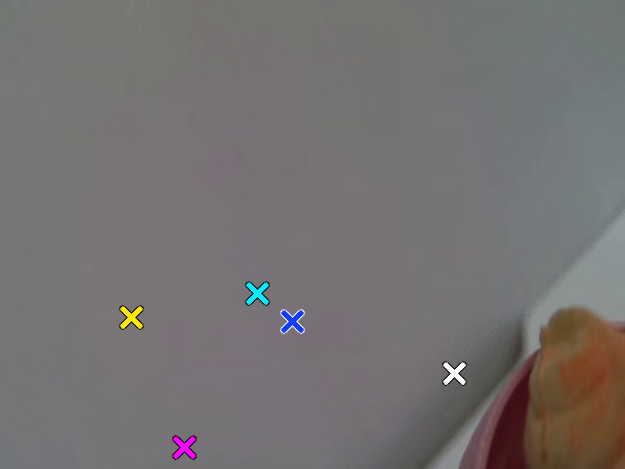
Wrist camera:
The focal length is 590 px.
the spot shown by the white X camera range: 0.415m
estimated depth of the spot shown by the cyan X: 0.307m
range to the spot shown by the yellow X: 0.269m
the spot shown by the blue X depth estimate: 0.324m
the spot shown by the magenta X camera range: 0.296m
